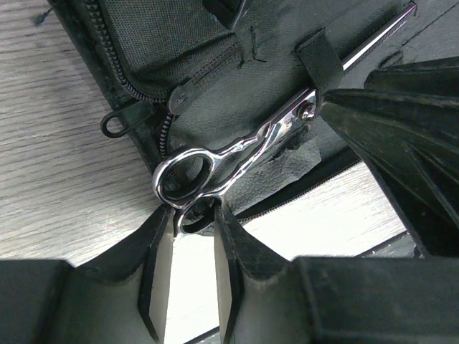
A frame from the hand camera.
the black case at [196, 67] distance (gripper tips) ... 0.07 m.
